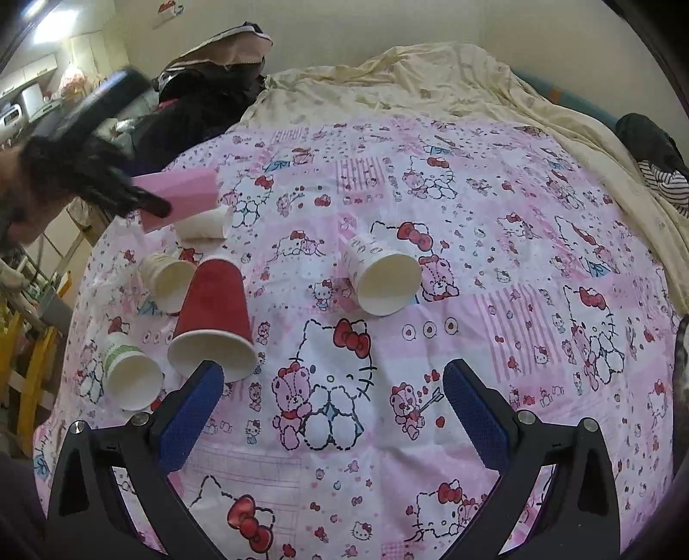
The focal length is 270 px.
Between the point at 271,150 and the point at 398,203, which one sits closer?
the point at 398,203

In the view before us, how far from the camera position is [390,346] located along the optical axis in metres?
0.249

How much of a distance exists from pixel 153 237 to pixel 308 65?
130.0 centimetres

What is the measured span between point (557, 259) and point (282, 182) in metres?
0.465

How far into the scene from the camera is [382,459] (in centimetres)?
18.7

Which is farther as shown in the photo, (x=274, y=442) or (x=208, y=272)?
(x=208, y=272)

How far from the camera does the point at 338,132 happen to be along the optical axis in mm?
592

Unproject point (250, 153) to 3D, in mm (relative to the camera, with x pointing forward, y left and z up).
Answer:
(573, 205, 326)

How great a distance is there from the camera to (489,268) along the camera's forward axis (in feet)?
0.902

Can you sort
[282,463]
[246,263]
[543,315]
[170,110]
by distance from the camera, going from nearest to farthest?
[282,463] < [543,315] < [246,263] < [170,110]

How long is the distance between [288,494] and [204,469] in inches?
3.42

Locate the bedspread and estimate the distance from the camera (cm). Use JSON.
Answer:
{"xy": [430, 302], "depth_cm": 26.9}

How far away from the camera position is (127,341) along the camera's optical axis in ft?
0.754

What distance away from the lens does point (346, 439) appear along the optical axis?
203mm

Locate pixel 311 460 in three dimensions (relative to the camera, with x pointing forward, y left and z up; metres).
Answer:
(0.192, 0.019, -0.150)

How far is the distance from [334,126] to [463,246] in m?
0.543

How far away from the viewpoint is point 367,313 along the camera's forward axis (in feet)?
0.901

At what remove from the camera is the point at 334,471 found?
18.5 cm
